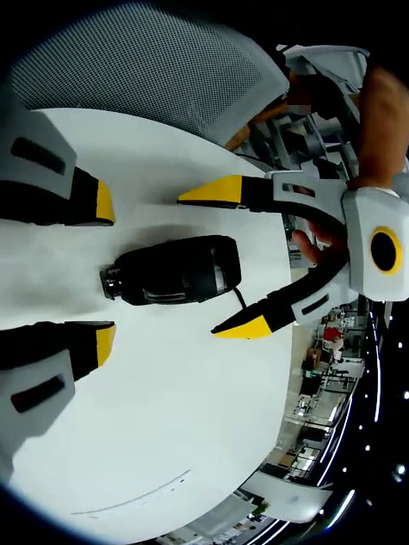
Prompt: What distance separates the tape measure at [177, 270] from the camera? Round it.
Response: 11 cm

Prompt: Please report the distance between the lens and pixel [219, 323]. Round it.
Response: 24 cm

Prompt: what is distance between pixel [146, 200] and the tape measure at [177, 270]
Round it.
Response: 10 cm

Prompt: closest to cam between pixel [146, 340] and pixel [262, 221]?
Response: Pixel [146, 340]

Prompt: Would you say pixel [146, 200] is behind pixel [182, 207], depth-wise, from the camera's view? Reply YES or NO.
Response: NO

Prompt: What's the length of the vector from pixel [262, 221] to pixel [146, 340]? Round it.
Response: 30 cm

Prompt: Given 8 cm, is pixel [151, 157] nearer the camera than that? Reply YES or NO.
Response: NO

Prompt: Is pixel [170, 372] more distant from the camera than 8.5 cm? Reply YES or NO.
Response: YES

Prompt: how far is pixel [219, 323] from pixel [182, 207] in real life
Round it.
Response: 16 cm

